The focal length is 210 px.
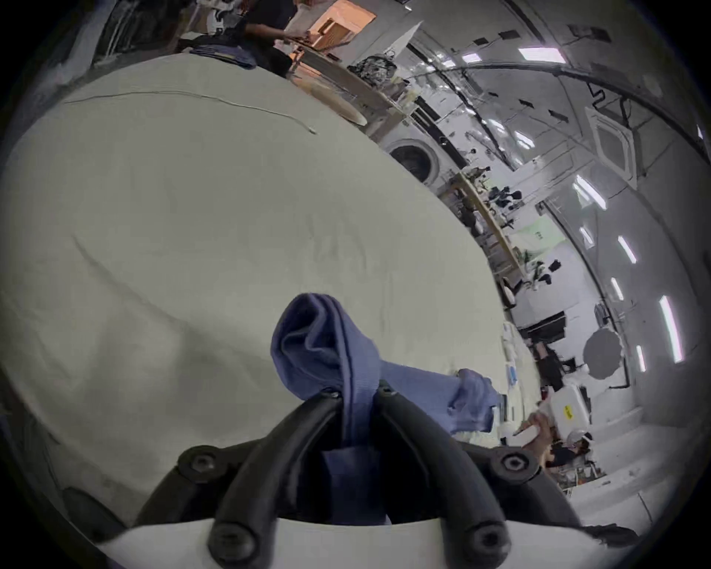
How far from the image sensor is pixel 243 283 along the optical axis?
228mm

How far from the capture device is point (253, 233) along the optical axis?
0.856 feet

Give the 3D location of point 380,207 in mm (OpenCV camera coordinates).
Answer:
(66, -209, 538)

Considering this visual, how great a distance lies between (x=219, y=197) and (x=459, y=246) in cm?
96.3

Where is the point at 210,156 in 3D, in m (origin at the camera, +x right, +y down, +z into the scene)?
(-0.235, -0.209, 0.247)

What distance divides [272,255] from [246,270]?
46 millimetres

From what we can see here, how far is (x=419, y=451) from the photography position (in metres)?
0.058

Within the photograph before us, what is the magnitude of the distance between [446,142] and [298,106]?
1.114 metres

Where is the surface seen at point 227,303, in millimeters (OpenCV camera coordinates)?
(-142, 21, 207)

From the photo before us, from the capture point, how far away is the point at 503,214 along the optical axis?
3650 mm

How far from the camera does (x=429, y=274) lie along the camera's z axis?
561 millimetres

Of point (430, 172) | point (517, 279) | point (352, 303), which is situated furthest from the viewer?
point (517, 279)

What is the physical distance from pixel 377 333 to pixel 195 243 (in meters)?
0.299

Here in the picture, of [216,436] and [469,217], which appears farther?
[469,217]

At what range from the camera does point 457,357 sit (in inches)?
19.61

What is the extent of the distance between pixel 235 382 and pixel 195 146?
1.184ft

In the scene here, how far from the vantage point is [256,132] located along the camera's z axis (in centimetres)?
33.8

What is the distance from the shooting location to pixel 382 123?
3.915 ft

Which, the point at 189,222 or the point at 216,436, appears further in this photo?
the point at 189,222

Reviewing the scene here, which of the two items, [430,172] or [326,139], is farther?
[430,172]

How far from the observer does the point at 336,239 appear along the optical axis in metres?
0.368

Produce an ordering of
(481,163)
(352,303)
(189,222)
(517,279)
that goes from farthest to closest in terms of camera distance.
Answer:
(481,163)
(517,279)
(352,303)
(189,222)
